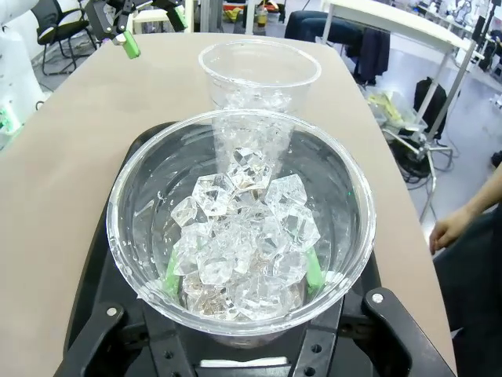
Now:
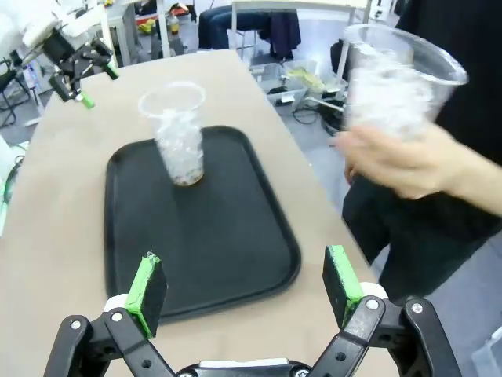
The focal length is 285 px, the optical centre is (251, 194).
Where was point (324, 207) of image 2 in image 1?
[434, 299]
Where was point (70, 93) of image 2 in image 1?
[109, 29]
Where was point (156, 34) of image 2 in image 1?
[241, 21]
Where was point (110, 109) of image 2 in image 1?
[166, 73]
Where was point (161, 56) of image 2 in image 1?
hidden
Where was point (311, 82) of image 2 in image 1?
[391, 113]
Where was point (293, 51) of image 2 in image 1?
[377, 77]
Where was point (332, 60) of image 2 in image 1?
[416, 96]
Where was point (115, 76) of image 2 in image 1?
[181, 27]
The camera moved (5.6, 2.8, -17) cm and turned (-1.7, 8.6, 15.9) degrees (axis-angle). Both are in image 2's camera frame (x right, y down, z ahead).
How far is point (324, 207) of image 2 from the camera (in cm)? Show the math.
In image 1: (434, 299)
Lens distortion: too large to triangulate
Depth by eye ≈ 43.0 cm
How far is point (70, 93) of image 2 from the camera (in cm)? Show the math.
In image 1: (109, 29)
Lens distortion: too large to triangulate
Depth by eye ≈ 40.4 cm
